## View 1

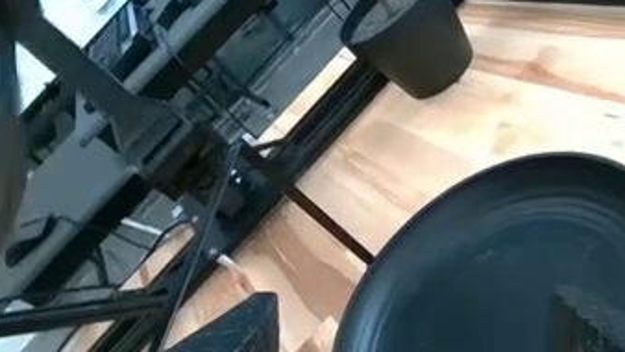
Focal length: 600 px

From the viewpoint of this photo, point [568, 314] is 3.6 inches away.
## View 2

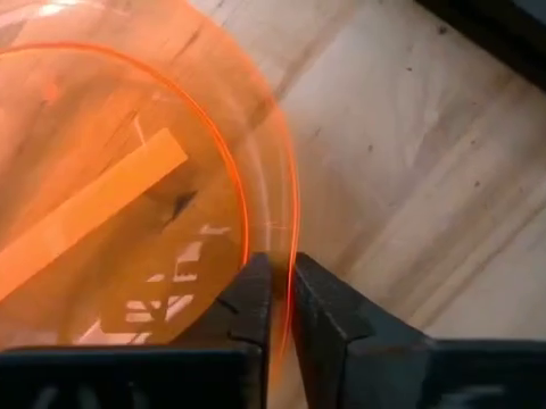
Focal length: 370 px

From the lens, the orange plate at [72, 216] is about 4.8 inches away.
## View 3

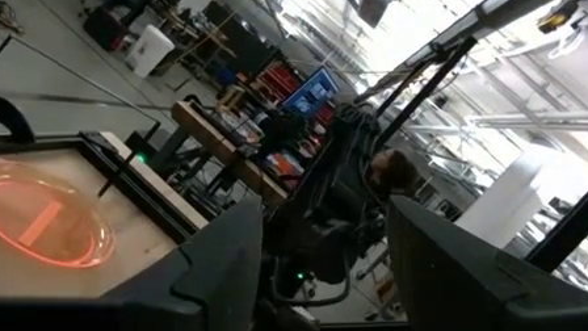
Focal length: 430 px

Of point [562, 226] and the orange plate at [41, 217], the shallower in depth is the orange plate at [41, 217].
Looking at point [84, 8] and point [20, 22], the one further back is point [84, 8].
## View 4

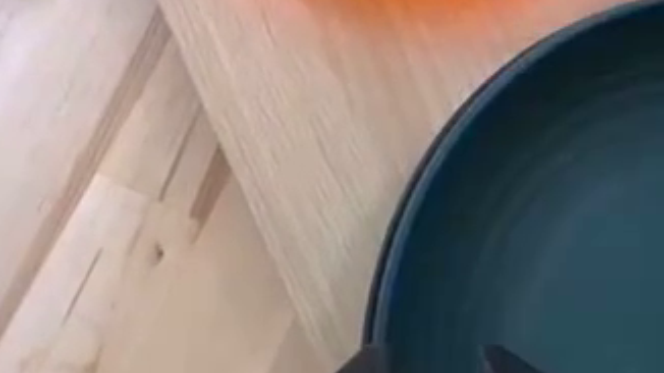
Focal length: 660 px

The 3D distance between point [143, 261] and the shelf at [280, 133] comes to 3.0 inches.
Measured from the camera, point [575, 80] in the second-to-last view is 147.6 inches away.
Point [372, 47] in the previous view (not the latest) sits 208.8 inches from the camera.
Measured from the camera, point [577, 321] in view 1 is 3.4 inches away.
